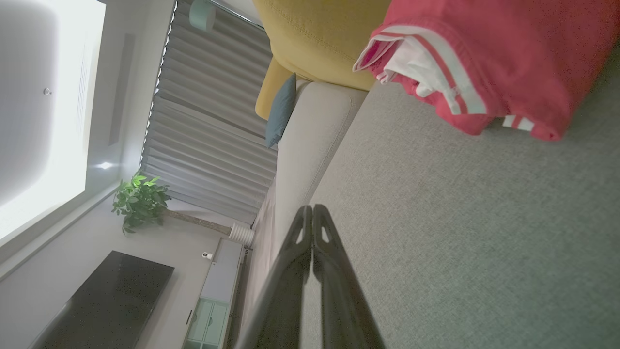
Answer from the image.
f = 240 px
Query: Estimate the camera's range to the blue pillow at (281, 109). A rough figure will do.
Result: 170 centimetres
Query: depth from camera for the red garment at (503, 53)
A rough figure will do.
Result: 12 centimetres
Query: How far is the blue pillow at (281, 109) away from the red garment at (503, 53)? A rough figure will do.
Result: 168 centimetres
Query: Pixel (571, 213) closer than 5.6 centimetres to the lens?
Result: no
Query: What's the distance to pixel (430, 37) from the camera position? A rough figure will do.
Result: 15 centimetres
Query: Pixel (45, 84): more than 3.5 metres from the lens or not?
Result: no
